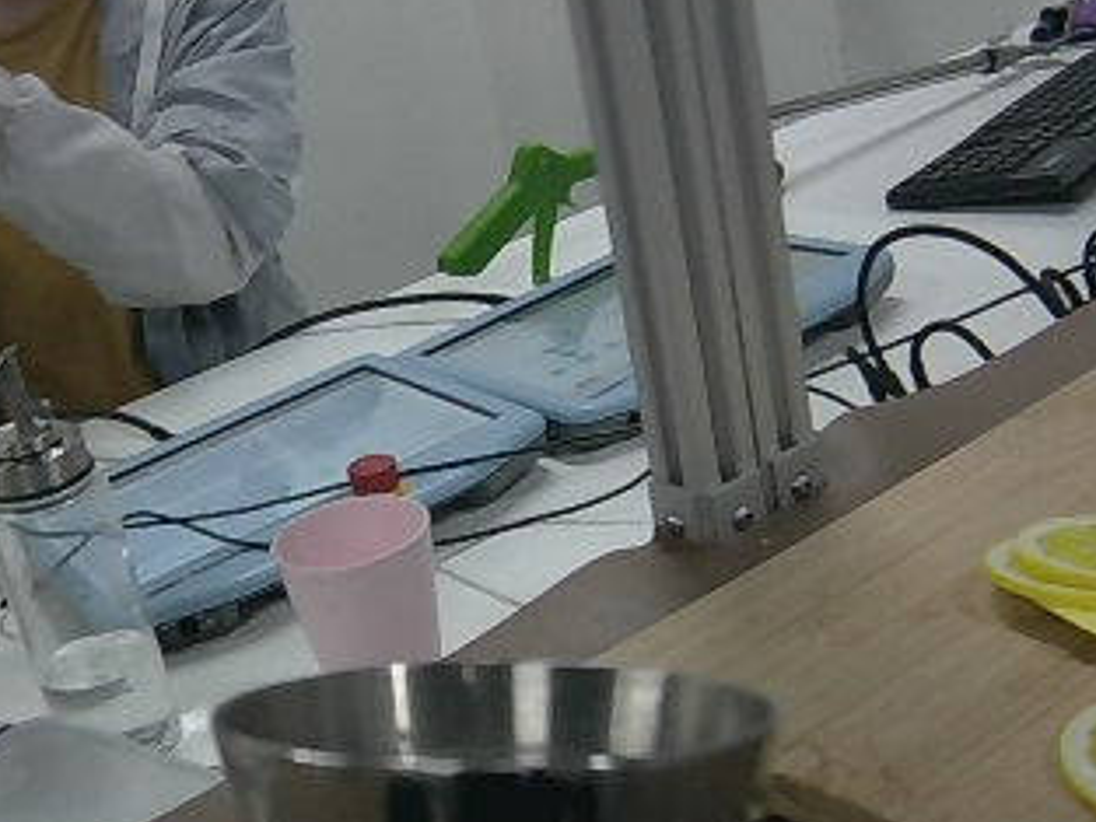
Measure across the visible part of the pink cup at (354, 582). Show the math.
True span ≈ 6.6 cm
Edges: (289, 590), (431, 573)
Span in pixels = √((431 - 289)² + (590 - 573)²) = 143 px
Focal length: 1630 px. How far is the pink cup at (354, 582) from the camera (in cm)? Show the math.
Depth = focal length × true span / span in pixels = 1630 × 6.6 / 143 = 75.2 cm
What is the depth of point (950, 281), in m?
1.105
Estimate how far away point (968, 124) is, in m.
1.456
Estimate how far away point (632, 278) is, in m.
0.589
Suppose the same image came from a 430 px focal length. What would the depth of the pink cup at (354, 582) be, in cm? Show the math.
Depth = focal length × true span / span in pixels = 430 × 6.6 / 143 = 19.8 cm
